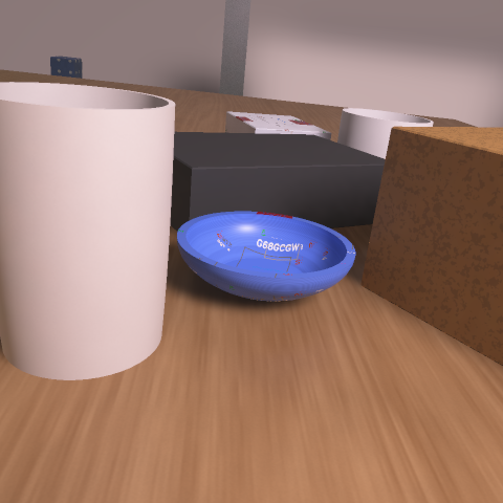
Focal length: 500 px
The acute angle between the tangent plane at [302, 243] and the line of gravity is 42°.
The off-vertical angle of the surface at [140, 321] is 2°.
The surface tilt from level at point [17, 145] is 90°.
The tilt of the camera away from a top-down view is 68°.
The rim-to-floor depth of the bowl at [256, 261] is 20mm.
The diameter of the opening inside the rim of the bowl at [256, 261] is 79mm.
